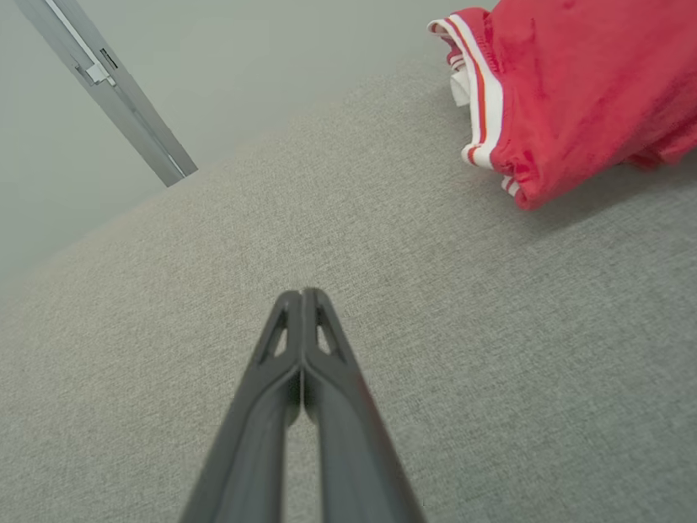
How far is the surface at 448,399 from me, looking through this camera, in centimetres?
17.7
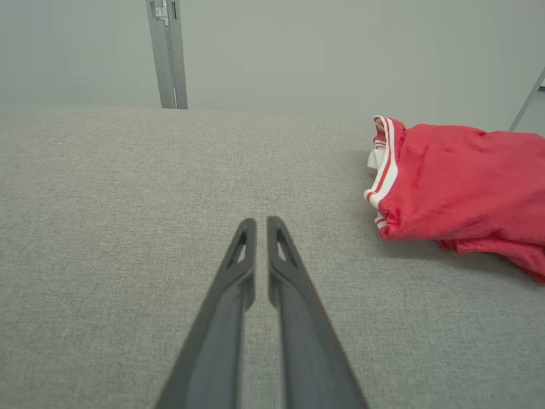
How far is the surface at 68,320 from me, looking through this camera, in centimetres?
16.8
